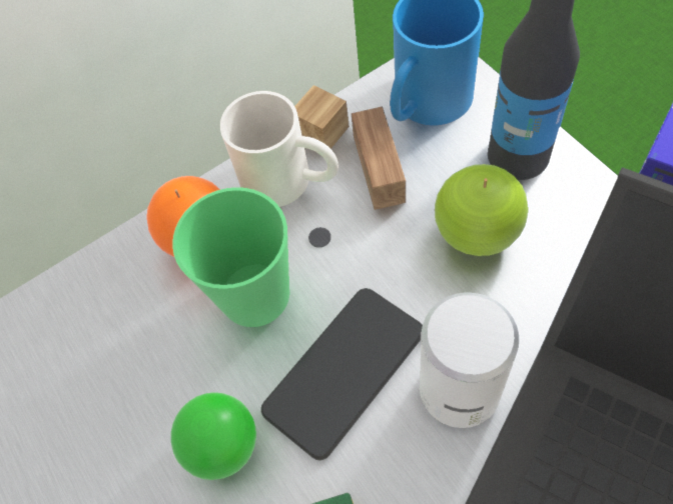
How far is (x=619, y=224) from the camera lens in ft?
1.562

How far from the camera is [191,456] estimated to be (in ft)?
1.765

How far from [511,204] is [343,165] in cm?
18.7

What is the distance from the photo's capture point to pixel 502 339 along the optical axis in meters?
0.493

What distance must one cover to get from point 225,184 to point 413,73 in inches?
8.36

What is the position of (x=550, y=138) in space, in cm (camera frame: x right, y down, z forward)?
(19.0, -10.1, 64.9)

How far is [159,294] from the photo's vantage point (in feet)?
2.202

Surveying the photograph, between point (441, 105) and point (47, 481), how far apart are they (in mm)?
491

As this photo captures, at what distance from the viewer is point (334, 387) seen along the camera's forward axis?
1.985ft

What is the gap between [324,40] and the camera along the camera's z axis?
100.6 centimetres

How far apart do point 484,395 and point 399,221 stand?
0.221 metres

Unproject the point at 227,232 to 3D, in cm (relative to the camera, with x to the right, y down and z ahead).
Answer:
(-9.4, -1.7, 62.9)

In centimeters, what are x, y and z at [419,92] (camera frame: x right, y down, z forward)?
(7.9, -15.4, 70.0)

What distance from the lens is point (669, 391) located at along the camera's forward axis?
1.833ft

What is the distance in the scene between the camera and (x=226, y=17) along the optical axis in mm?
871

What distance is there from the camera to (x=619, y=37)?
193.4 cm
